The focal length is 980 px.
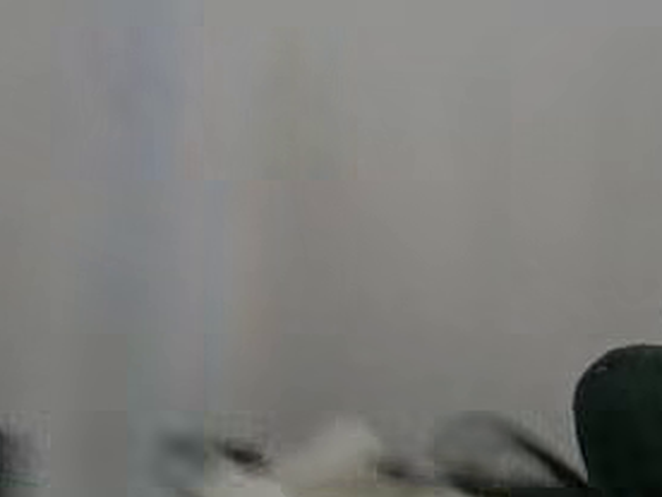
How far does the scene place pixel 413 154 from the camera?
0.838m

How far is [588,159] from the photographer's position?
833 mm

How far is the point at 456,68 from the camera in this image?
834mm

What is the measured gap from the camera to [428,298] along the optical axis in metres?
0.845

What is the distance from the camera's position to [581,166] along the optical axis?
0.833 m

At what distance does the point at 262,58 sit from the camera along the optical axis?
2.738 feet

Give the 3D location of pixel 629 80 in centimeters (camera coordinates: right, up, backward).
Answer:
(24.0, 13.6, -83.6)

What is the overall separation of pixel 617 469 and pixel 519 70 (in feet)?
2.511

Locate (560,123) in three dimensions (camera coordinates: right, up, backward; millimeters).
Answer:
(185, 101, -833)

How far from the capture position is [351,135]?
33.05 inches

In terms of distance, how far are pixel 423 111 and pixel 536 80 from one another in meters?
0.094

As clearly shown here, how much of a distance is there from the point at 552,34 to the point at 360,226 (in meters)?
0.220

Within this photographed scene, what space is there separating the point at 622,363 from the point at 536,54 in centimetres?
76.3

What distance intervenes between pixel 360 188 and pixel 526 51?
17.3 cm

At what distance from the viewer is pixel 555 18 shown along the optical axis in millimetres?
833

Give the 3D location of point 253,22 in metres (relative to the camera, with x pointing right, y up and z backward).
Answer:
(-0.067, 0.190, -0.832)

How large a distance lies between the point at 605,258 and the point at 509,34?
199 mm

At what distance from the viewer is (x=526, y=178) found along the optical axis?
83.4 cm
